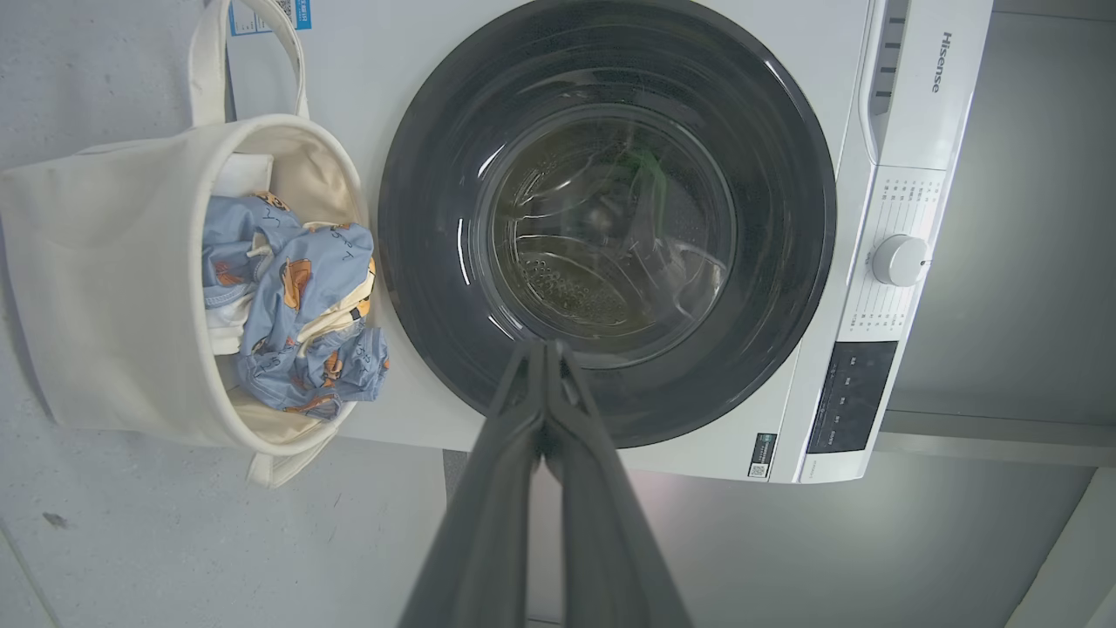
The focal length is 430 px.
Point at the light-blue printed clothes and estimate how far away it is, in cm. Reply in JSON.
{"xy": [289, 306], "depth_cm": 37.9}
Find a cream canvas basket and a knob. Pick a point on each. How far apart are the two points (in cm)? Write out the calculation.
Cream canvas basket: pixel (97, 287), depth ≈ 29.6 cm
Knob: pixel (899, 259), depth ≈ 46.7 cm
Offset in the image plane ≈ 71.8 cm
Depth offset = 46.7 − 29.6 = 17.1 cm
Distance = √(offset in the image plane² + depth offset²) = √(71.8² + 17.1²) = 73.8 cm
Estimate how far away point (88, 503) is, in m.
0.410
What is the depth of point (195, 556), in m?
0.545
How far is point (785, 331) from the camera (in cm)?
46.8
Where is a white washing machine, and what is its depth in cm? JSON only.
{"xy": [908, 78], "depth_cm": 42.5}
